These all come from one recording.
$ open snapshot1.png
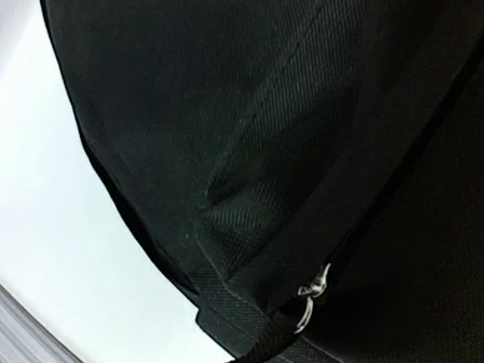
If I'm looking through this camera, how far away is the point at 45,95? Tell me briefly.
I'd say 31.2 cm.
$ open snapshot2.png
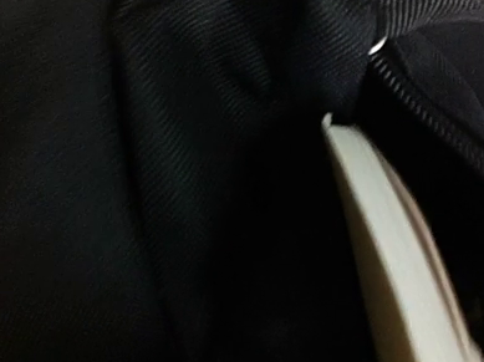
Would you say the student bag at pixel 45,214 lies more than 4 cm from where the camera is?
Yes
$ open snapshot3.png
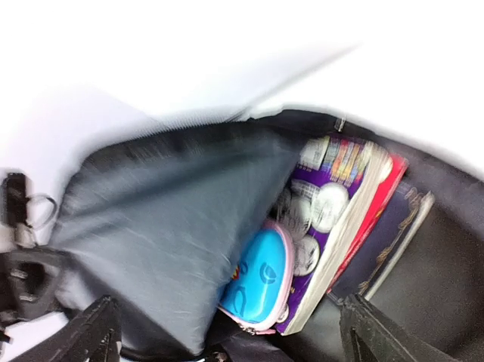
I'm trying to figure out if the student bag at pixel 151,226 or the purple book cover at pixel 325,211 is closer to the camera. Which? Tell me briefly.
That's the student bag.
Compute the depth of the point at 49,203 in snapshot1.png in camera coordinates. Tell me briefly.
Close to 30.1 cm.
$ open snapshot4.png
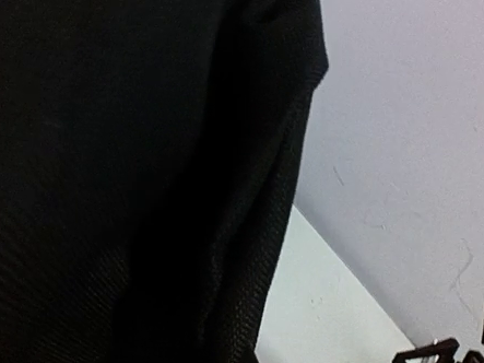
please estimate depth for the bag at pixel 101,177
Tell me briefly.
I'd say 7.0 cm.
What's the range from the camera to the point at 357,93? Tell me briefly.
About 68.3 cm.
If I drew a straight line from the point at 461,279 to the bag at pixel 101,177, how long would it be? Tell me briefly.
About 78.4 cm apart.
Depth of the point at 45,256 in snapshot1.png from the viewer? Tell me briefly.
Around 30.0 cm.
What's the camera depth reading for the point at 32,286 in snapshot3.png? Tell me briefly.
I'd estimate 16.7 cm.
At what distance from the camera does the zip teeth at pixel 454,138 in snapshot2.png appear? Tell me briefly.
Roughly 7.7 cm.
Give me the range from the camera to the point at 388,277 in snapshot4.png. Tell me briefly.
74.8 cm.
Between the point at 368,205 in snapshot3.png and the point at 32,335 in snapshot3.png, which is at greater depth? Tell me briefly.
I think the point at 32,335 in snapshot3.png.
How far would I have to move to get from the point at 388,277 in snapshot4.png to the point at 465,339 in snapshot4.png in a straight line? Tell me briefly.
It comes to 24.1 cm.
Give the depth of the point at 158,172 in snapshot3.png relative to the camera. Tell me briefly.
It's about 19.4 cm away.
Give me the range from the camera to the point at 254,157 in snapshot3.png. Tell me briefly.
20.9 cm.
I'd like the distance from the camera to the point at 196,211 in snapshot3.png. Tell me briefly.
Its depth is about 19.8 cm.
